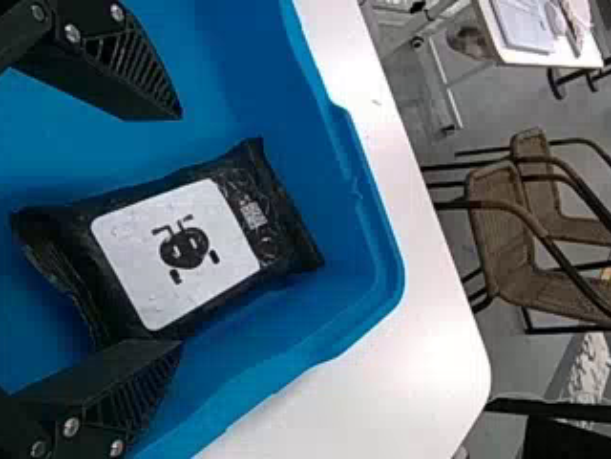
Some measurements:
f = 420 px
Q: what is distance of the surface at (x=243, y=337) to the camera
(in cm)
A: The depth is 21.3cm.
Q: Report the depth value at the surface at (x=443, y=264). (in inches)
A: 16.1in, roughly.
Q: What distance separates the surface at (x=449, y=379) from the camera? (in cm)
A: Somewhere near 37.4cm.
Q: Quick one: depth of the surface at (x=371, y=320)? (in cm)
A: Looks like 21.3cm.
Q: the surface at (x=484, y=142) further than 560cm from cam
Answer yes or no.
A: No
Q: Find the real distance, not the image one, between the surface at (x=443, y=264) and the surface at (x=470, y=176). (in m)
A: The distance is about 0.881m.
